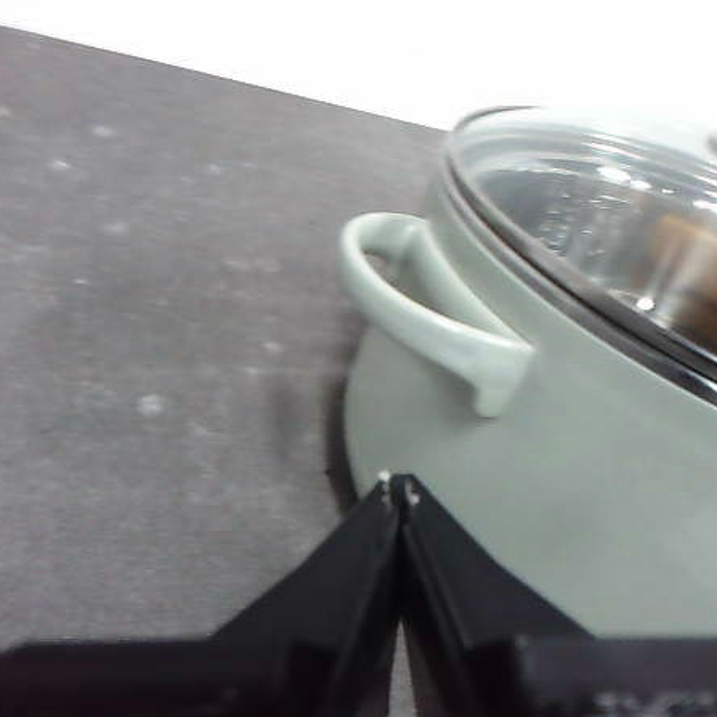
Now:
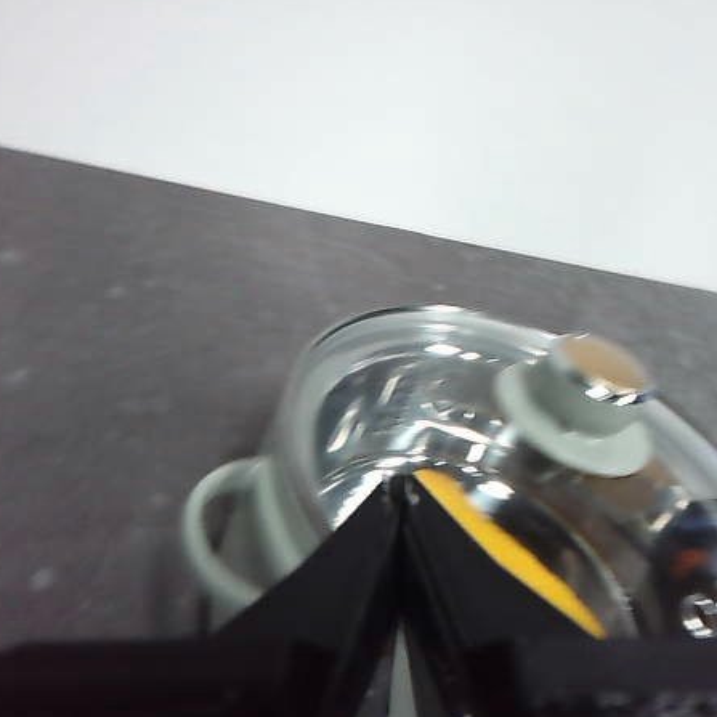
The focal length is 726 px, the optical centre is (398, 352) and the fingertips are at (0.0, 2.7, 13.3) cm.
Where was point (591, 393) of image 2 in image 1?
out of view
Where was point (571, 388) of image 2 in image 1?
out of view
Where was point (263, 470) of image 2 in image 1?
[424, 230]
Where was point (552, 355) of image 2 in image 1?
out of view
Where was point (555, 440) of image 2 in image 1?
out of view
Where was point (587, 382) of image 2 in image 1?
out of view
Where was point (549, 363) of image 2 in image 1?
out of view
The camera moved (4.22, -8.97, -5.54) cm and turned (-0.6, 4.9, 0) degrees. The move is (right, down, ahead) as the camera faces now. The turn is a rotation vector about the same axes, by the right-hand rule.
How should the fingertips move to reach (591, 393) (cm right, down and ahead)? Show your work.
Match in image 1: out of view, so can't triangulate
Depth by eye ≈ 28.0 cm
Right of the camera = (x − centre x) × depth ÷ focal length = (591 − 398) × 28.0 ÷ 726 = 7.4 cm
Down from the camera = (y − centre y) × depth ÷ focal length = (393 − 352) × 28.0 ÷ 726 = 1.6 cm
Offset = (right, down, depth) − fingertips = (7.4, 1.6, 28.0) − (0.0, 2.7, 13.3) = (7.4, -1.1, 14.7) cm
Is that point where the fingertips would close? no
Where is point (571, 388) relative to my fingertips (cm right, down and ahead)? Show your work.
Match in image 1: out of view, so can't triangulate
Depth by eye ≈ 28.5 cm
Right of the camera = (x − centre x) × depth ÷ focal length = (571 − 398) × 28.5 ÷ 726 = 6.8 cm
Down from the camera = (y − centre y) × depth ÷ focal length = (388 − 352) × 28.5 ÷ 726 = 1.4 cm
Offset = (right, down, depth) − fingertips = (6.8, 1.4, 28.5) − (0.0, 2.7, 13.3) = (6.8, -1.3, 15.2) cm
Is that point where the fingertips would close? no
